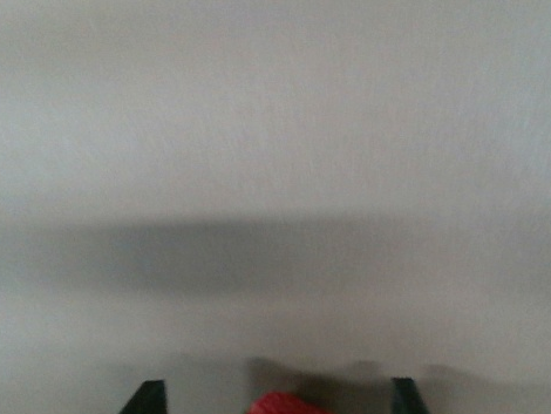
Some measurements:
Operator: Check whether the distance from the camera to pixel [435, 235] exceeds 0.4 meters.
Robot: no
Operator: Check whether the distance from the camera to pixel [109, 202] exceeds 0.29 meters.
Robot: no
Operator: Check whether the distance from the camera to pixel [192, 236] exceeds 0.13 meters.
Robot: yes
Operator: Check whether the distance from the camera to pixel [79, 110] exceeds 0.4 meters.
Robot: no
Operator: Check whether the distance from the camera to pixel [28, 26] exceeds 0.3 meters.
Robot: no
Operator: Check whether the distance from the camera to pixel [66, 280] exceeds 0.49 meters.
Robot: no
